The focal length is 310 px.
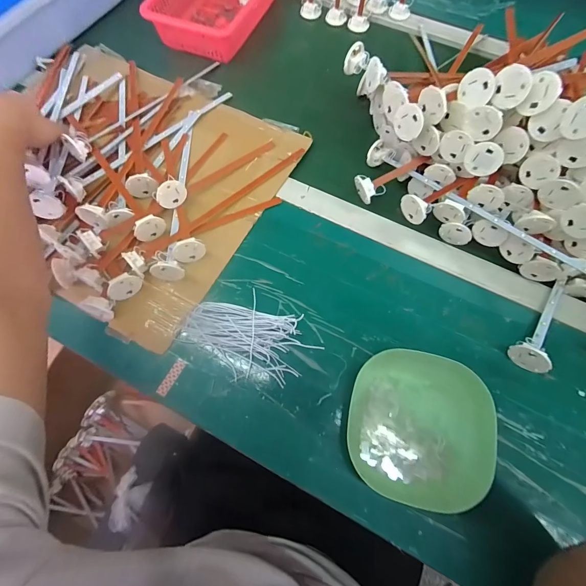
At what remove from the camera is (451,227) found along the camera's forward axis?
0.41 meters

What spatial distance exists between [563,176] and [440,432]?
31.6 centimetres

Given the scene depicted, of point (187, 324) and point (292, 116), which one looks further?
point (292, 116)

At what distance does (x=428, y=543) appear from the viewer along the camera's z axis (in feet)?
1.01

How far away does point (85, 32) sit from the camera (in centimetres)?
57.8

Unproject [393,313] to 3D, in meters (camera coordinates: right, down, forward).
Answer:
(0.123, 0.025, 0.385)

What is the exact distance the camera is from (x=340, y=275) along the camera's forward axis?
15.82 inches

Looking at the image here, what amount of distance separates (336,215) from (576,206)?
0.873 ft

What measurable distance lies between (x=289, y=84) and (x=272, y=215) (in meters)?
0.27

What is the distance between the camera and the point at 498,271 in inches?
16.10

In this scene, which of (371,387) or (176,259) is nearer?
(371,387)

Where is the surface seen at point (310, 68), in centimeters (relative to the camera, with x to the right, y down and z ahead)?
(3.1, -39.3, 55.1)

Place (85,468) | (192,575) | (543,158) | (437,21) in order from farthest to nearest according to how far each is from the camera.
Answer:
(85,468) → (437,21) → (543,158) → (192,575)

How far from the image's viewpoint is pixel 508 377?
35.5cm

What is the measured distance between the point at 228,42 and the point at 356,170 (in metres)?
0.32

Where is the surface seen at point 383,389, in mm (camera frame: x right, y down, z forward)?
(101, 108, 353)

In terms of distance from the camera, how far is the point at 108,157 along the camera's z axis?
0.45 metres

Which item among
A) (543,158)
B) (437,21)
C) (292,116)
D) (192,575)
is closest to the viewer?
(192,575)

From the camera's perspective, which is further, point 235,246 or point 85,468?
point 85,468

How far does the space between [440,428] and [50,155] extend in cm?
61.5

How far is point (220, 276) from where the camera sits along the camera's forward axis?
0.41 metres

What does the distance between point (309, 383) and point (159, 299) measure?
21.1 cm

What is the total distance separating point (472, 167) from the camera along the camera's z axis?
1.228ft
